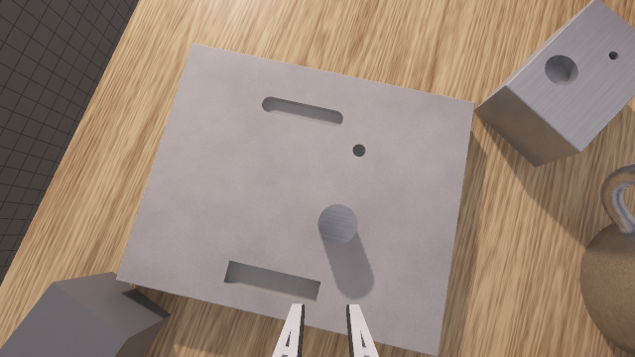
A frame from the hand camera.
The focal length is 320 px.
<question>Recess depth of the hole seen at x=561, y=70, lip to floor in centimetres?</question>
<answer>roughly 0.8 cm</answer>
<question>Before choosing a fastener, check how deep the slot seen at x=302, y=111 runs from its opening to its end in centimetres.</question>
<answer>roughly 0.5 cm</answer>
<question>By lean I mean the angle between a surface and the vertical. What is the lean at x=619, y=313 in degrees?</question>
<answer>roughly 0 degrees</answer>
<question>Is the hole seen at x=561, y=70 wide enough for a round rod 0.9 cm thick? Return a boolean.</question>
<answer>true</answer>
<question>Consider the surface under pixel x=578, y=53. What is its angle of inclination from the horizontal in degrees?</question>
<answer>roughly 0 degrees</answer>
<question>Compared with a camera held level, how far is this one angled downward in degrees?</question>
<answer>roughly 80 degrees</answer>
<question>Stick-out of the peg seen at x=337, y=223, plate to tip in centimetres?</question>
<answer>roughly 1.6 cm</answer>
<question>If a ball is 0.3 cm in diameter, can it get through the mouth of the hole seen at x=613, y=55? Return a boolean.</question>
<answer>true</answer>
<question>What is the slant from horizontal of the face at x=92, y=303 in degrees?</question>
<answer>roughly 90 degrees</answer>
